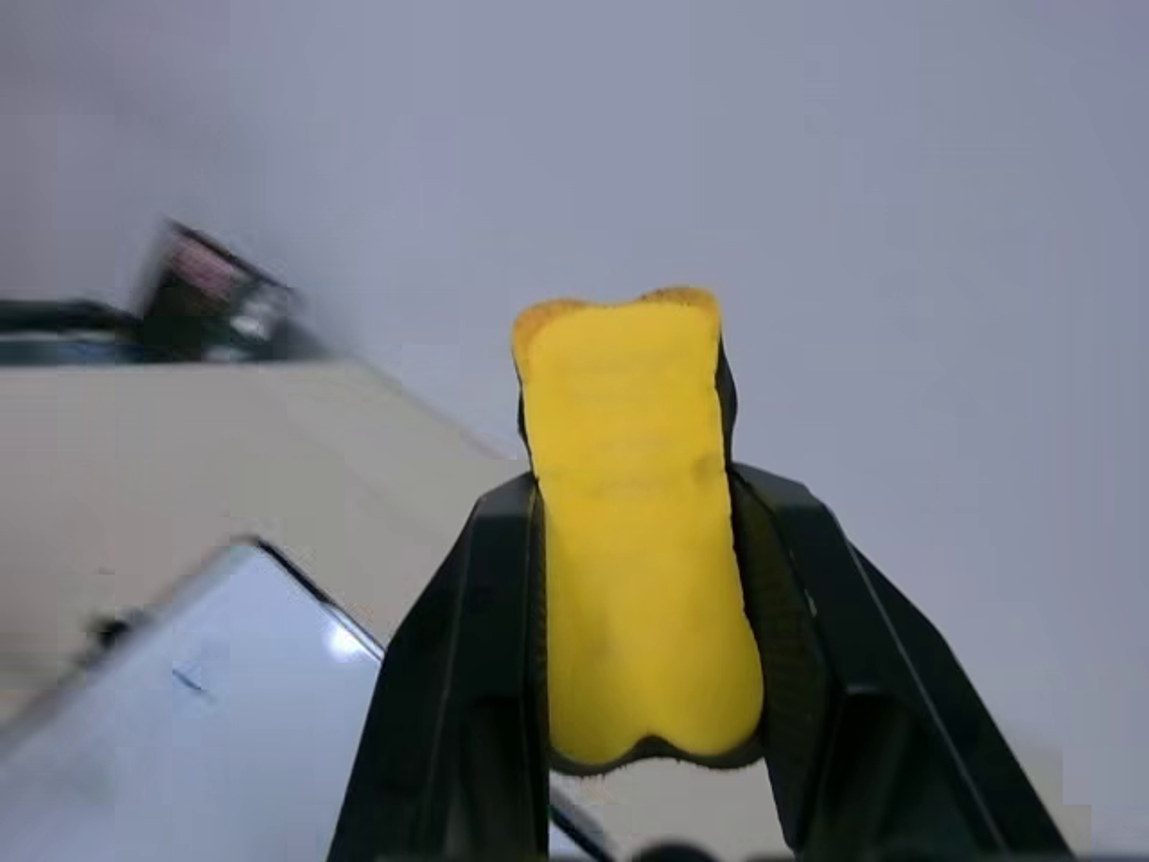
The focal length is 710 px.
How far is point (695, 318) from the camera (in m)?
0.099
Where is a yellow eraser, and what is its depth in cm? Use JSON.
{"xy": [638, 541], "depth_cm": 8.6}
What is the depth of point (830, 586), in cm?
6.9
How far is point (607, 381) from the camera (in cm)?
9.3
